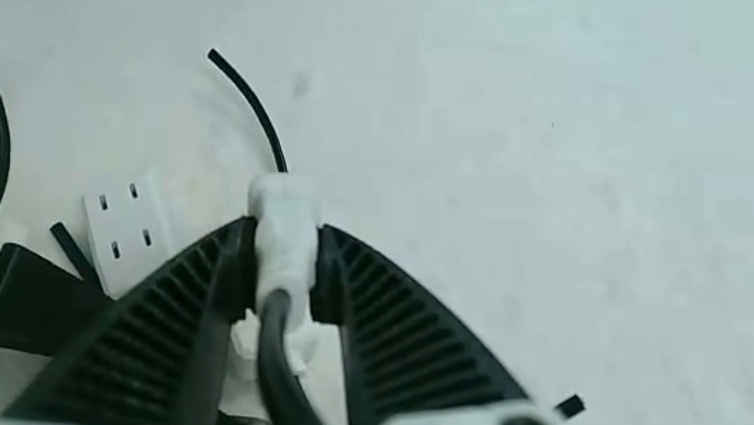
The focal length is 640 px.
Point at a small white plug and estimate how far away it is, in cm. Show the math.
Pixel: (279, 221)
Edge pixels: (258, 254), (317, 250)
Size in pixels = √((317 − 258)² + (254 − 250)²) = 59 px
Physical size ≈ 1.1 cm
Distance from the camera = focal length × physical size ÷ size in pixels = 640 × 1.1 ÷ 59 = 11.9 cm
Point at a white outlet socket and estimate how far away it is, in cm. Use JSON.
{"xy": [129, 221], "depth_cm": 24.3}
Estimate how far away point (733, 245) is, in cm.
22.5
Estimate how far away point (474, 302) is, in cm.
22.8
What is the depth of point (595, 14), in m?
0.294
